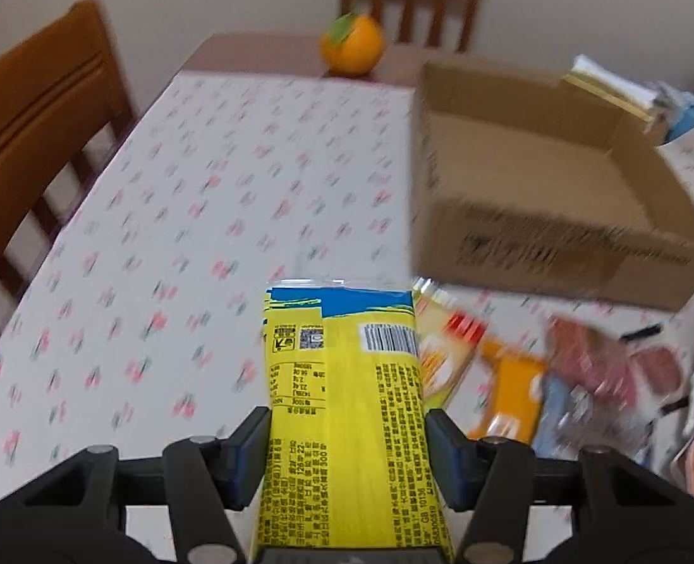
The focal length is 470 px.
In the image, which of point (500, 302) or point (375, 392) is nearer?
point (375, 392)

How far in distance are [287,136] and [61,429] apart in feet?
1.104

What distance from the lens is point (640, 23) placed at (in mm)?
1081

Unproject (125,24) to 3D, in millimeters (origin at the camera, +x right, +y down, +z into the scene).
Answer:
(-697, -824, 1211)

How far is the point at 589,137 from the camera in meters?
0.485

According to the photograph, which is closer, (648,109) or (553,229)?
(553,229)

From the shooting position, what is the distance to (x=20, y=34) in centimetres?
118.8

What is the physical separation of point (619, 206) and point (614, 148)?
0.108 metres

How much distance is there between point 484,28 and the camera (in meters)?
1.199

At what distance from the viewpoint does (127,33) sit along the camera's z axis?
123.5cm

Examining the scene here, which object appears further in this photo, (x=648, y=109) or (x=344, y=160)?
(x=648, y=109)

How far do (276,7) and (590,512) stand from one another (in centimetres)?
142.3

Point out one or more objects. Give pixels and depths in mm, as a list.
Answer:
- yellow packet (343, 407): 148 mm
- cherry-print tablecloth (203, 210): 373 mm

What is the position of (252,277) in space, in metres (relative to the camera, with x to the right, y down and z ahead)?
(-0.067, -0.003, 0.330)

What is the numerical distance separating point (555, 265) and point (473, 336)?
8.6 centimetres

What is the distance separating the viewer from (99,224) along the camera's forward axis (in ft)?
1.163

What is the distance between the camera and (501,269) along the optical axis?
320 mm

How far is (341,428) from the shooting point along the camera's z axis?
0.468 feet
